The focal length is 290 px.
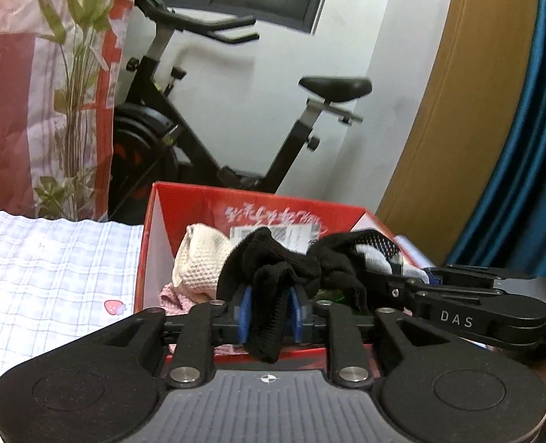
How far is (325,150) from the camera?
1246 mm

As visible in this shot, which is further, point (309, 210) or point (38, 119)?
point (38, 119)

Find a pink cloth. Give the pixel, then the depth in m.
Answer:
(170, 298), 0.218 m

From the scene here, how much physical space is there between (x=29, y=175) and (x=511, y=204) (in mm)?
1261

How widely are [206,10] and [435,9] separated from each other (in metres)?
0.926

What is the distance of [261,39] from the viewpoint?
39.44 inches

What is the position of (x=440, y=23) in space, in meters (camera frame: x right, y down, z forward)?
(0.486, -0.573, 0.572)

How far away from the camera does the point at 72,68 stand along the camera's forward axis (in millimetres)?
474

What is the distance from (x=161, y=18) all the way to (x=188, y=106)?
0.552m

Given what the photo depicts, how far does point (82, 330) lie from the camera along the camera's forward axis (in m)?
0.244

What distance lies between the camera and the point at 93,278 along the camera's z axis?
31.0cm

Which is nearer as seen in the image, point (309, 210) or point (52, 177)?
point (309, 210)

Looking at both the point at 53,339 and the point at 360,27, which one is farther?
the point at 360,27

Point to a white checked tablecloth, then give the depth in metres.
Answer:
(45,269), 0.288 metres

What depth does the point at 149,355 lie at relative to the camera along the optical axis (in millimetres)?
70

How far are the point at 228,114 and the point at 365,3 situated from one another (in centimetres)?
79.3

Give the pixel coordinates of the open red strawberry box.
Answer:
[184, 201]

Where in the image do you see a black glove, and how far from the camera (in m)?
(275, 273), 0.131 m

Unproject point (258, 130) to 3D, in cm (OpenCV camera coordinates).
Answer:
(-6.1, -39.0, 118.7)

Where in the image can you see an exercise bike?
[184,135]

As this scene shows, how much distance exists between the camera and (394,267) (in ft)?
0.619

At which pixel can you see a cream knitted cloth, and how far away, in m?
(199, 262), 0.217 m

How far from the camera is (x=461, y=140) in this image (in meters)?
0.614
